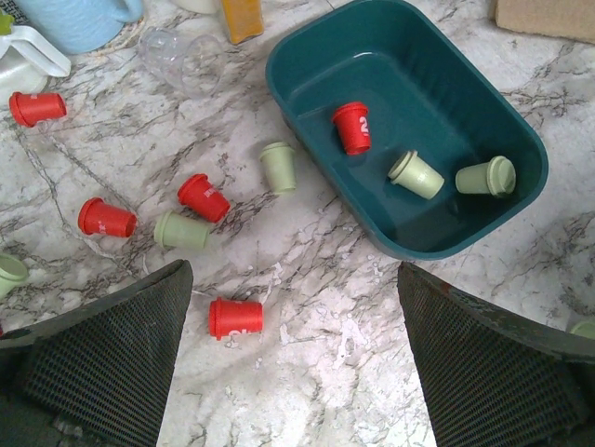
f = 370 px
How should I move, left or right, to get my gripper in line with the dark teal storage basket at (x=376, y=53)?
right
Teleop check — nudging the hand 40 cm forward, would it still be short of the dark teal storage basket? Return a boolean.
false
